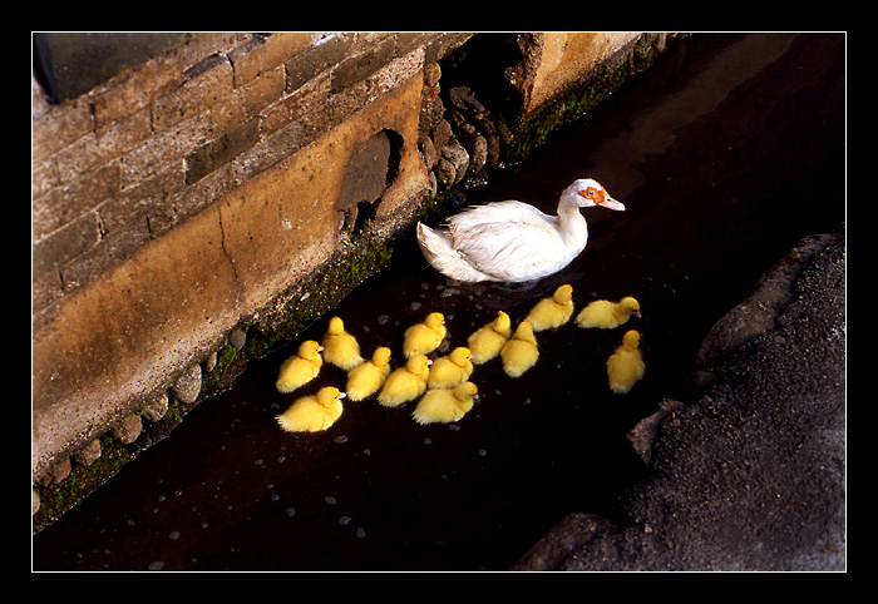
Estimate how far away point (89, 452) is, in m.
4.594
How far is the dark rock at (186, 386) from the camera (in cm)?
501.6
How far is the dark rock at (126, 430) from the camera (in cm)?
476.2
